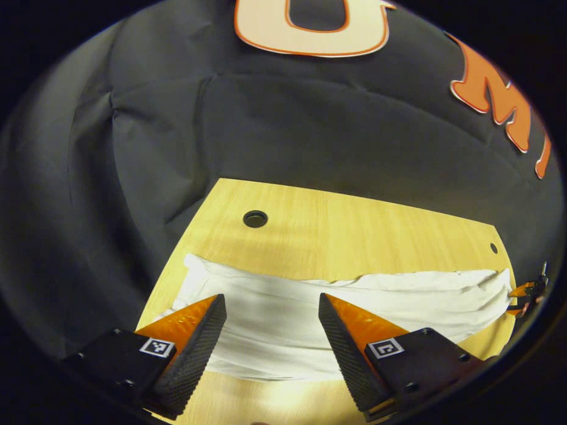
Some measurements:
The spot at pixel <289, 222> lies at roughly 44.4 cm from the camera.
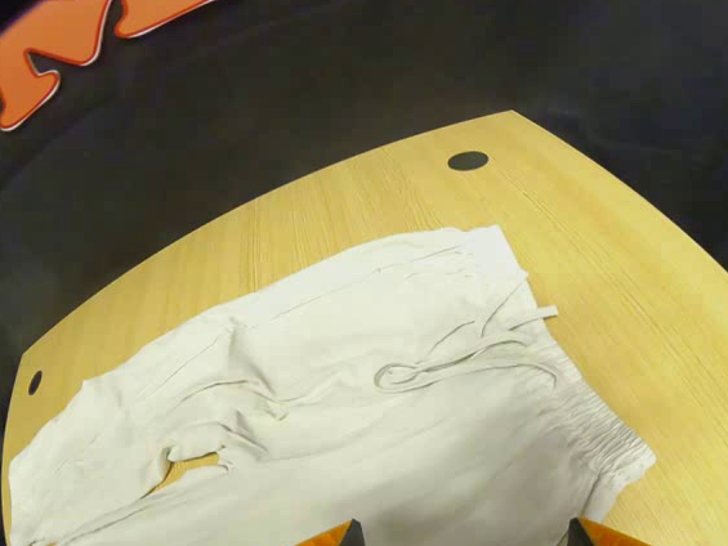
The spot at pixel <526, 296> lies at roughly 30.5 cm from the camera.
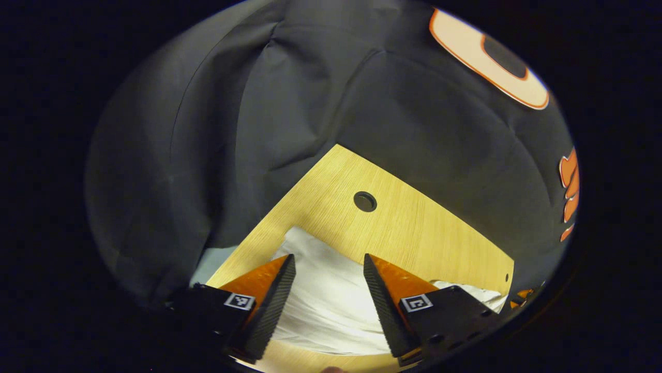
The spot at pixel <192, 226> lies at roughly 50.8 cm from the camera.
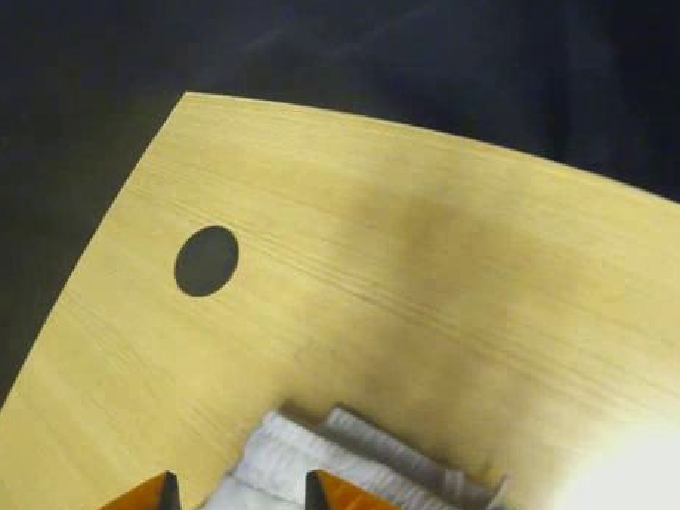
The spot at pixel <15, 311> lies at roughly 30.8 cm from the camera.
